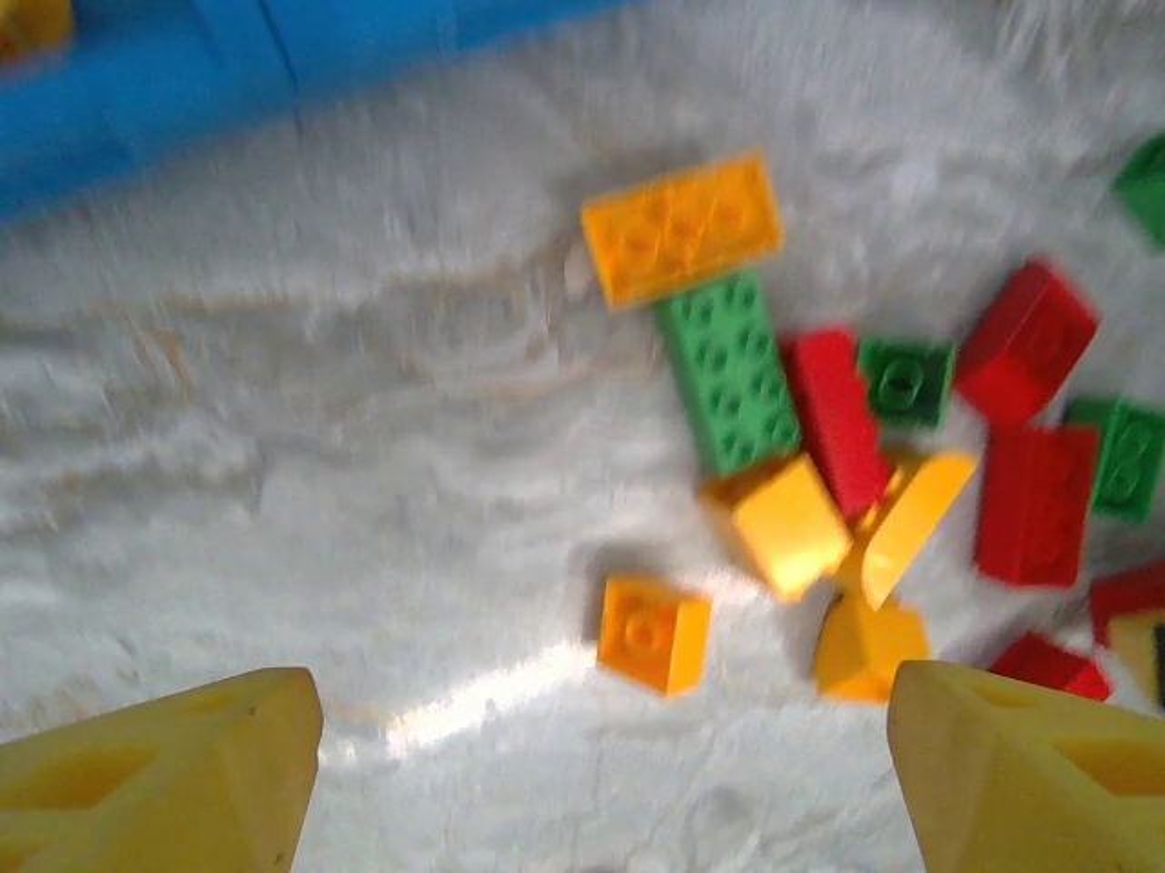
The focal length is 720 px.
Can the hand, opened 68mm, get around the orange brick? (yes/no)
Answer: Yes
How far from the camera would you say the orange brick is?
Answer: 236mm
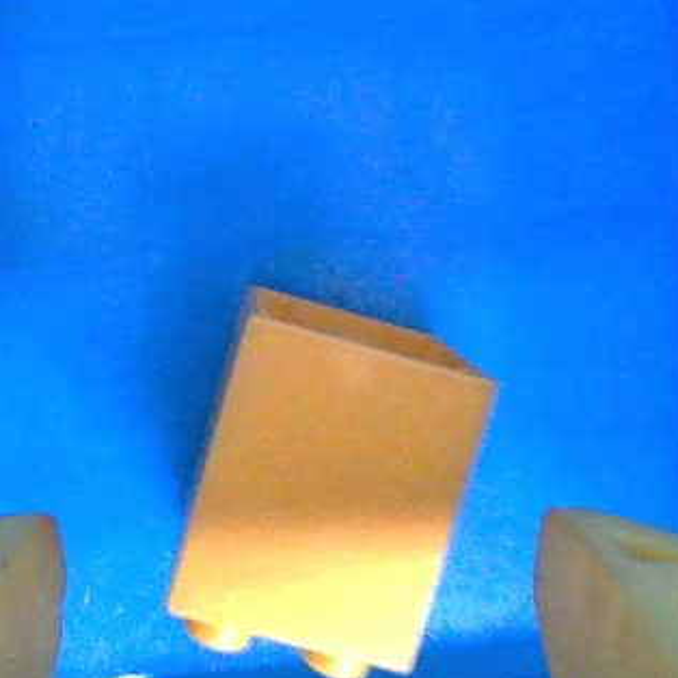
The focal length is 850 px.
How far from the camera would you say the orange brick is?
Answer: 103mm
